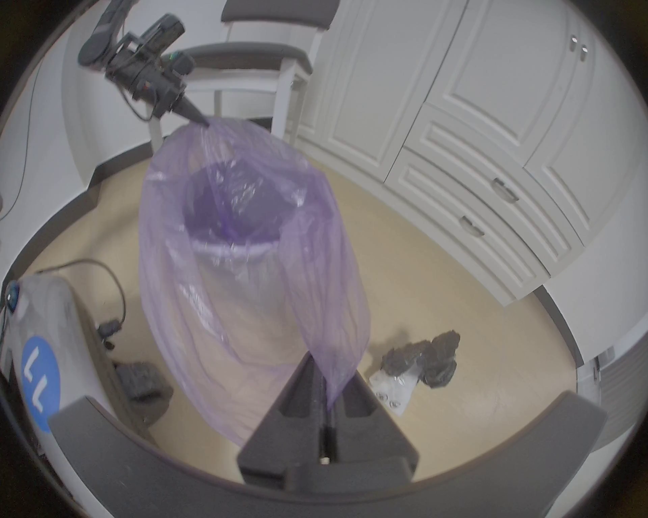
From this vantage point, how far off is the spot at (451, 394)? 12in
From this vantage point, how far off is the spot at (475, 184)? 18in
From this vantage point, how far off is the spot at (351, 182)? 32in
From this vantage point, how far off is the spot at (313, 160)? 34in
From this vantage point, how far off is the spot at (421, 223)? 27in
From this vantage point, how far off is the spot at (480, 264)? 23in
